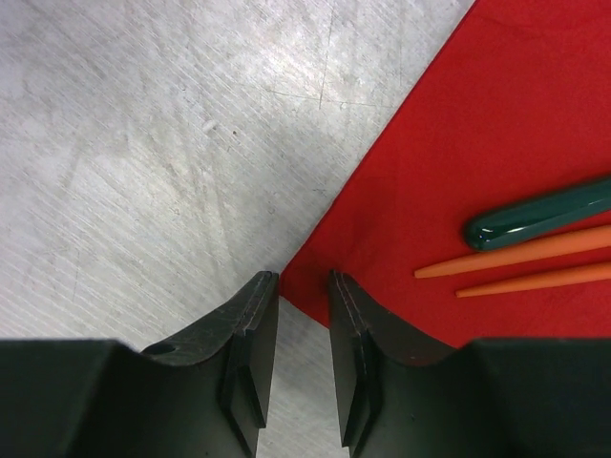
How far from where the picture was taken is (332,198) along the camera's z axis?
0.144 meters

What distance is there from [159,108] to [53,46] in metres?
0.041

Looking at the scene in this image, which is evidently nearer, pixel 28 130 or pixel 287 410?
pixel 28 130

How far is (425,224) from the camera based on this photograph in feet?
0.478

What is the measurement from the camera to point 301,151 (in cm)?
14.0

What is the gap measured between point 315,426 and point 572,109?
166mm

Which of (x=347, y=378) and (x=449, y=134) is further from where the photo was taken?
(x=449, y=134)

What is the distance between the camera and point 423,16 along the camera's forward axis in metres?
0.129

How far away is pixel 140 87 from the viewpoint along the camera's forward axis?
0.133m

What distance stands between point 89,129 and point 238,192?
59mm

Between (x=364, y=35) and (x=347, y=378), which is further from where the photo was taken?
(x=364, y=35)

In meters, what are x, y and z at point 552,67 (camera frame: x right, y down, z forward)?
(0.088, -0.057, 0.132)

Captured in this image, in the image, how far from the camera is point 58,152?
139 millimetres

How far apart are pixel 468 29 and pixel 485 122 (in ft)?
0.107

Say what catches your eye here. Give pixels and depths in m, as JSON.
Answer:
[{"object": "teal handle", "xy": [544, 218], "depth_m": 0.135}]

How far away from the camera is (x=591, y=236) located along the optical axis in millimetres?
141

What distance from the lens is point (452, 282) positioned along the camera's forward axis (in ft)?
0.497

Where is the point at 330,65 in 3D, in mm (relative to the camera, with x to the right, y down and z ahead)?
(10, -57, 132)
